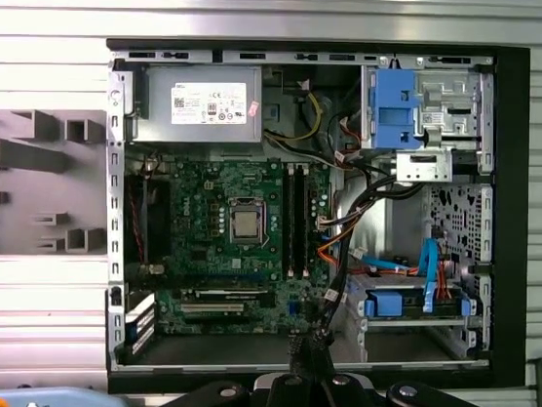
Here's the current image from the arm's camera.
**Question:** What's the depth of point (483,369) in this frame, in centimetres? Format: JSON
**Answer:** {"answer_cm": 40.1}

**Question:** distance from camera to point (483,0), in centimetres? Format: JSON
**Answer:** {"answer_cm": 54.9}

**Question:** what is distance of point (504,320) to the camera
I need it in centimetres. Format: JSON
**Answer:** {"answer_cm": 39.7}

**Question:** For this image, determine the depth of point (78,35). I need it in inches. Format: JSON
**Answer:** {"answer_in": 22.0}

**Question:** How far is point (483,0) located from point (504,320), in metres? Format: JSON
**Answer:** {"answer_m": 0.452}

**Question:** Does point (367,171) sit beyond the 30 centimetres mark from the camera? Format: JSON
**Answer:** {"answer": true}

